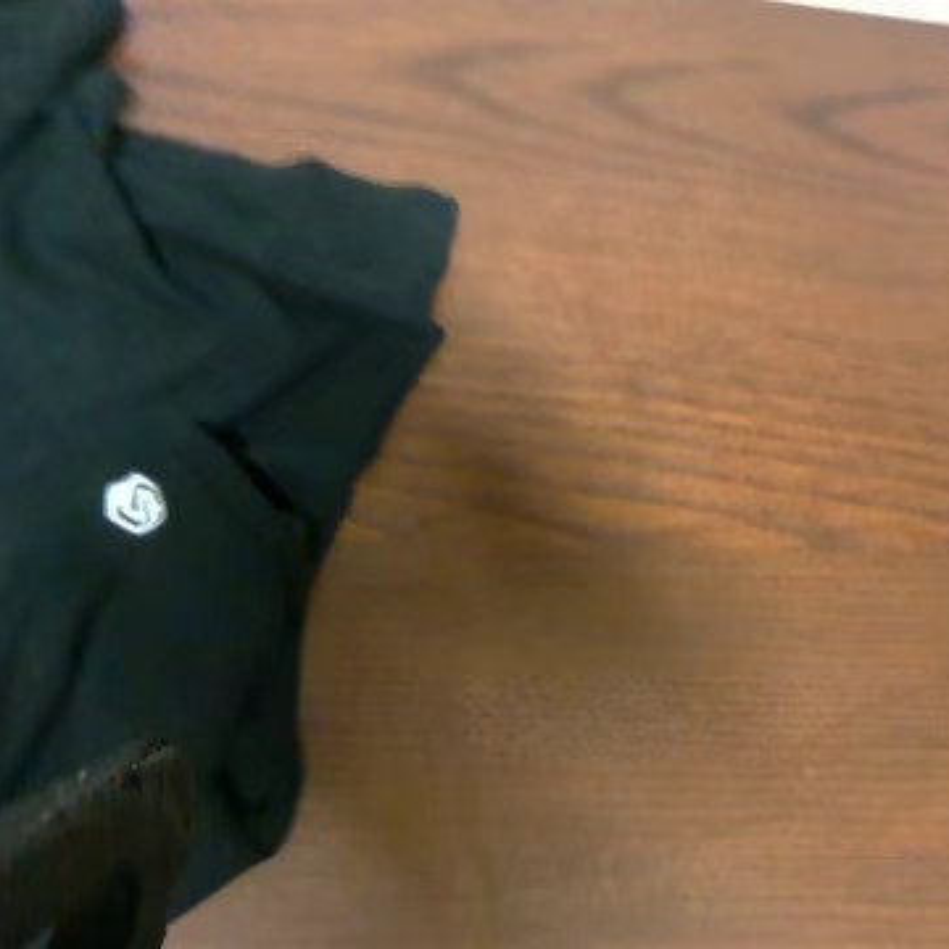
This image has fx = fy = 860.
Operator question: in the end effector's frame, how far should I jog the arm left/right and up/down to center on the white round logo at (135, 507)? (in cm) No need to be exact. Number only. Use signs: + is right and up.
(-14, -5)

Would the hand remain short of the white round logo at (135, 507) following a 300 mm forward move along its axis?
nope

